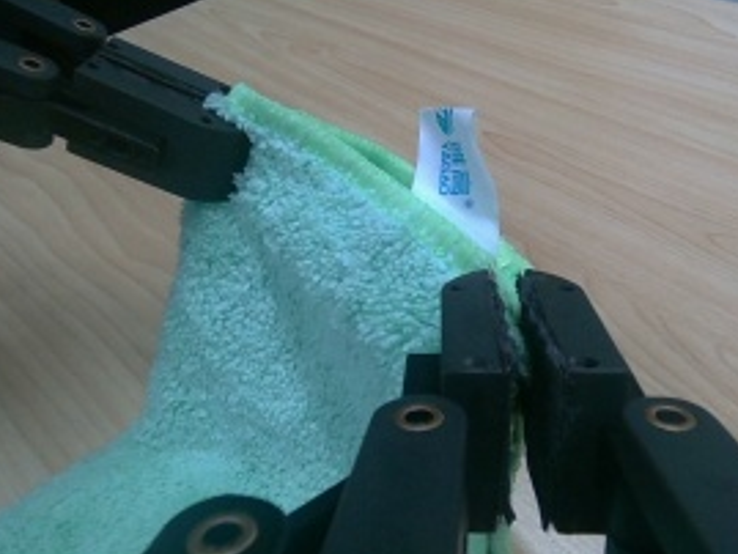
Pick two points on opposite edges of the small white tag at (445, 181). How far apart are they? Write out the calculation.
Actual size ≈ 1.3 cm
Opposite edges: (415, 181), (492, 181)
Apparent size = 492 - 415 = 77 px
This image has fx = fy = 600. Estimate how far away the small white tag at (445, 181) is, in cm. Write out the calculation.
Distance from the camera = focal length * actual size / apparent size = 600 * 1.3 / 77 = 10.1 cm
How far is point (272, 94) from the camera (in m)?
0.358
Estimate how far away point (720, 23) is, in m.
0.369
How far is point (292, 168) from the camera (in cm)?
14.0
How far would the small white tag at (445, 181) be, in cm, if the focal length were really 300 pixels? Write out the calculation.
Distance from the camera = focal length * actual size / apparent size = 300 * 1.3 / 77 = 5.1 cm
